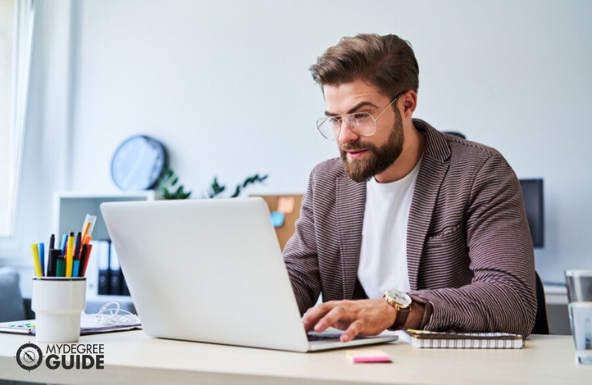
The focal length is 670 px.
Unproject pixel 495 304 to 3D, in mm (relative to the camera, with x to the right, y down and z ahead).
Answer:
(349, 196, 1166)

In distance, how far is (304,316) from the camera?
1042 mm

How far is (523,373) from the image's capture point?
0.80m

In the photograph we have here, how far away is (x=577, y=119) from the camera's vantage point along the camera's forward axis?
3350mm

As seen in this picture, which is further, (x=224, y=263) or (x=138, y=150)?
(x=138, y=150)

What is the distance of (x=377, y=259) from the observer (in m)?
1.57

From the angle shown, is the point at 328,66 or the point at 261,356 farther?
the point at 328,66

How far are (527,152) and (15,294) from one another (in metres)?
2.54

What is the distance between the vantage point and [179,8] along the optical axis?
414cm

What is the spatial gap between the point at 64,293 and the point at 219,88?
3098 mm

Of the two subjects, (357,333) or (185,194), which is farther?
(185,194)

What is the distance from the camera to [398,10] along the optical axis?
3.69 metres

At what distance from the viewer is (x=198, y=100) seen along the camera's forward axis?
403 centimetres

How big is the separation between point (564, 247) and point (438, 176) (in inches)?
83.3

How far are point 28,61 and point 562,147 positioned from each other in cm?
322

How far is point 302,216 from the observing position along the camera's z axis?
1.67 metres

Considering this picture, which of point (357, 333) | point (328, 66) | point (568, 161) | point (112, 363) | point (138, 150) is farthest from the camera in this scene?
point (138, 150)

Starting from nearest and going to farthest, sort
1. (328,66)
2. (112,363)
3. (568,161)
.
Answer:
1. (112,363)
2. (328,66)
3. (568,161)

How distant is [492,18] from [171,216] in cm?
295

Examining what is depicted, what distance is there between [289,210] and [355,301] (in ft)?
7.80

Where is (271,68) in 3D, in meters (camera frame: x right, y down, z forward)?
(-0.14, -0.73, 3.92)

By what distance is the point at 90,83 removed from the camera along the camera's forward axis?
14.0ft

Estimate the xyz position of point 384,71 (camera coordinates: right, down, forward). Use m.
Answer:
(0.20, -0.28, 1.55)
